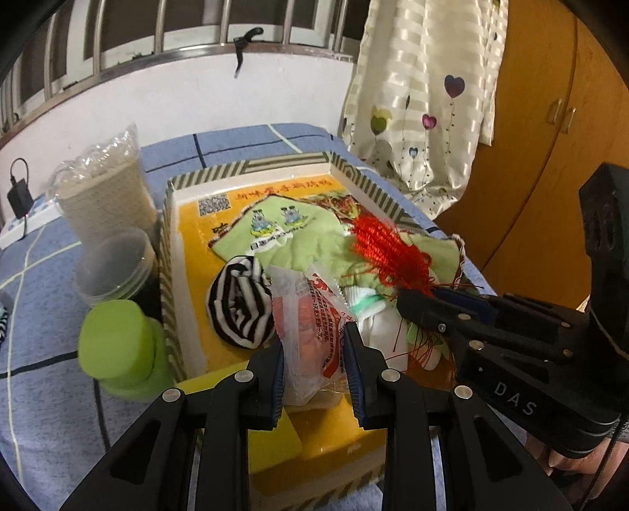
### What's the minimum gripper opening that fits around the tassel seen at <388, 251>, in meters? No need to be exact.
0.03 m

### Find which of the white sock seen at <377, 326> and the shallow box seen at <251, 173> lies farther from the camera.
the shallow box

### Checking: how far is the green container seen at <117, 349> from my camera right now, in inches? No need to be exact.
3 in

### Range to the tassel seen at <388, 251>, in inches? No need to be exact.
6 in

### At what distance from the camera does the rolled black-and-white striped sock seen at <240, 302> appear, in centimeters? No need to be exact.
15 cm

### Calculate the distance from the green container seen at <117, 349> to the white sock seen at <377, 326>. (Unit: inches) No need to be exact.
6 in

